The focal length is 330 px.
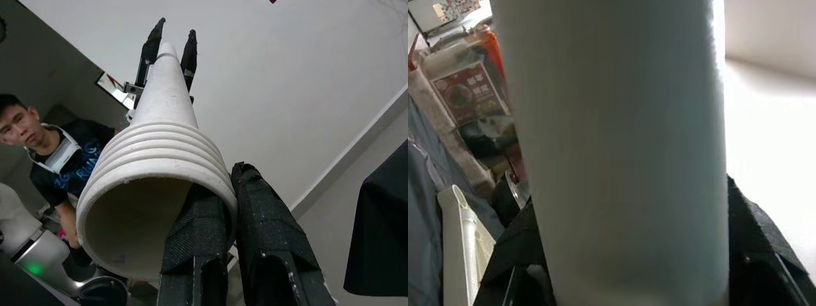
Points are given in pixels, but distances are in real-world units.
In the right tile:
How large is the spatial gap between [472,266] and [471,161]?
85.4 centimetres

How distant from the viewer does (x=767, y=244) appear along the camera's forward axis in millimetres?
63

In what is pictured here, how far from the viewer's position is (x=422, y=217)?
0.526 meters

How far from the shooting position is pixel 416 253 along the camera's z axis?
451 mm

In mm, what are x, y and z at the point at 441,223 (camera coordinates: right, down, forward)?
(-321, 132, 594)

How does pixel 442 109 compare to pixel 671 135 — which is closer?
pixel 671 135

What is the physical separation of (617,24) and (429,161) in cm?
75.0

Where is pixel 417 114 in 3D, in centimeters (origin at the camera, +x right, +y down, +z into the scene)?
(-49.2, -9.7, 79.4)

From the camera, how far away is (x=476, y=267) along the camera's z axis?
0.550 meters

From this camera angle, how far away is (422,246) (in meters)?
0.479

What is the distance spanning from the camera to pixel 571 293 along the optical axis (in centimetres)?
6.0

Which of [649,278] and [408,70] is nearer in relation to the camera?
[649,278]

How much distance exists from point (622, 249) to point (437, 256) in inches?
22.04

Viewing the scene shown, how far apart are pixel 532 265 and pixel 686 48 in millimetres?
49

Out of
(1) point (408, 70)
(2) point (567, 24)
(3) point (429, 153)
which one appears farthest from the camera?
(1) point (408, 70)

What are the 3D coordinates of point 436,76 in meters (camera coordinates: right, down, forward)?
(-0.642, -0.280, 1.146)

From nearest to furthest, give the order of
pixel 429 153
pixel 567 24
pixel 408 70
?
pixel 567 24
pixel 429 153
pixel 408 70

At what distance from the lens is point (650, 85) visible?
2.09 inches

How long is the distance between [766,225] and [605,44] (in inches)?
1.93

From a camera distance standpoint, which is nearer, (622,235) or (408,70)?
(622,235)

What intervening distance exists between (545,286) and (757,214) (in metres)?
0.046

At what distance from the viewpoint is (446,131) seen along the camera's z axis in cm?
119.5

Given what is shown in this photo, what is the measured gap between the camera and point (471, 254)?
553mm
